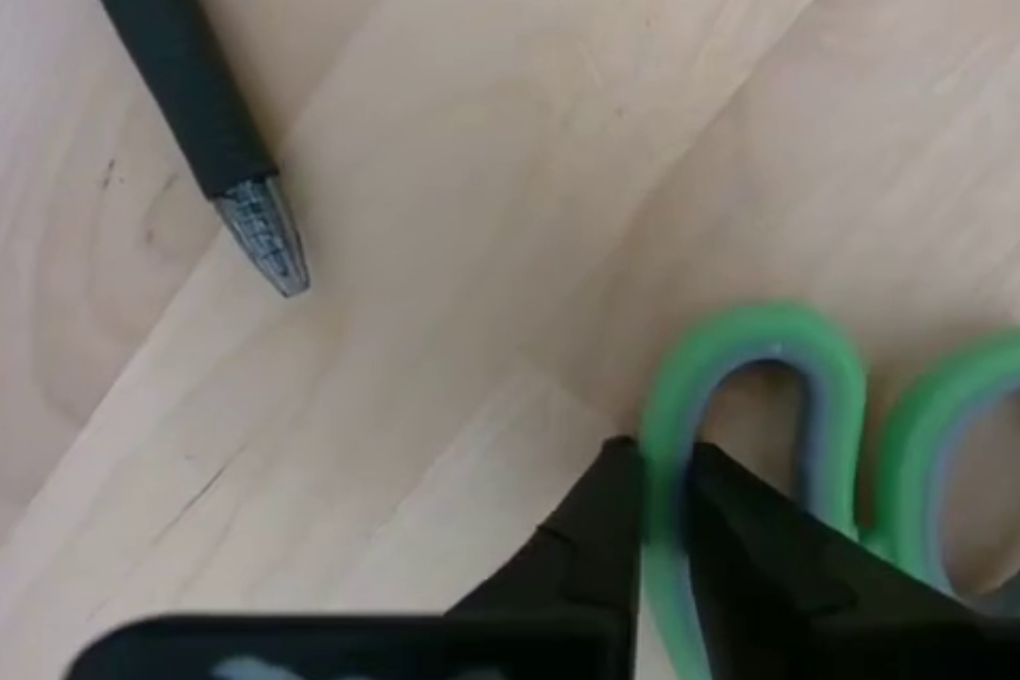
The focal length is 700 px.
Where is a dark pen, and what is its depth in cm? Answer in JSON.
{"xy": [195, 103], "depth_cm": 9.3}
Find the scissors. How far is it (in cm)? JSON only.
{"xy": [901, 477], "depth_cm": 10.2}
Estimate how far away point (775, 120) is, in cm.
9.7
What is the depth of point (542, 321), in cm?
10.4
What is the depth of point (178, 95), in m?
0.09
